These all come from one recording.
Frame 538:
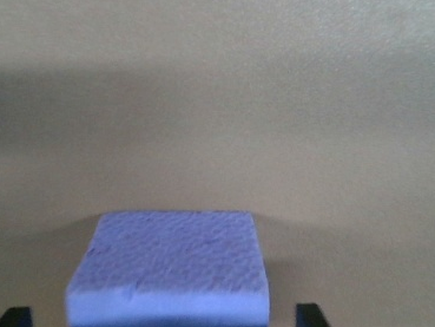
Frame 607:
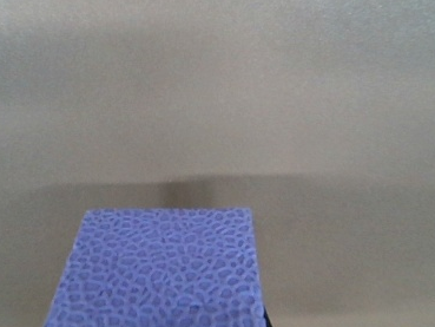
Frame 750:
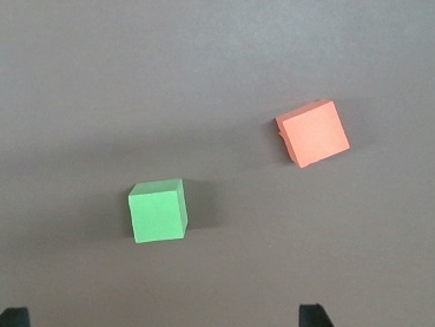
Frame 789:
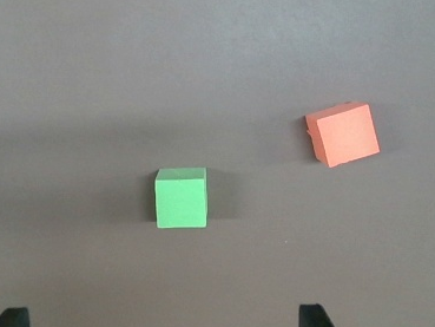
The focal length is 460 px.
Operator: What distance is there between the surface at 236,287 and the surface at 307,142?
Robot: 218 millimetres
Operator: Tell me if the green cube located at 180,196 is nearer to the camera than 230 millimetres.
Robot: no
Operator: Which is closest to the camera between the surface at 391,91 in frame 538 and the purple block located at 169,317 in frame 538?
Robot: the purple block located at 169,317 in frame 538
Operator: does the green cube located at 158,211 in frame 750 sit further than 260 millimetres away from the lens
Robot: yes
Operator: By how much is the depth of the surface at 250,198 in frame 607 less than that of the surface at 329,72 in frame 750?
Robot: 353 millimetres
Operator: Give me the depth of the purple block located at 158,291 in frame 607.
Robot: 128 millimetres
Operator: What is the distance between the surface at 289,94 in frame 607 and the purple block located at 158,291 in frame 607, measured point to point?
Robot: 107 millimetres
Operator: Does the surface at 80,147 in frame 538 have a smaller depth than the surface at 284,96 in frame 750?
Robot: yes
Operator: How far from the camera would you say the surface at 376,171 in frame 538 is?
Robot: 181 millimetres
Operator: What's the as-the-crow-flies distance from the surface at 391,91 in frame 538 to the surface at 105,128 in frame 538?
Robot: 109 millimetres
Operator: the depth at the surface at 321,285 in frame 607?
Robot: 229 millimetres
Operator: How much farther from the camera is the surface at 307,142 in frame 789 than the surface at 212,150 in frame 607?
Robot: 383 millimetres
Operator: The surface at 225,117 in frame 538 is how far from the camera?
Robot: 174 millimetres
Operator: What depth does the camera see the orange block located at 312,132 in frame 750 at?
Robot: 522 millimetres
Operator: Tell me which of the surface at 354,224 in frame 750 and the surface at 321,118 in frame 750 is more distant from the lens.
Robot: the surface at 354,224 in frame 750
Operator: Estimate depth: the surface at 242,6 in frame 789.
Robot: 552 millimetres
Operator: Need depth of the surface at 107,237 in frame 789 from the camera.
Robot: 609 millimetres
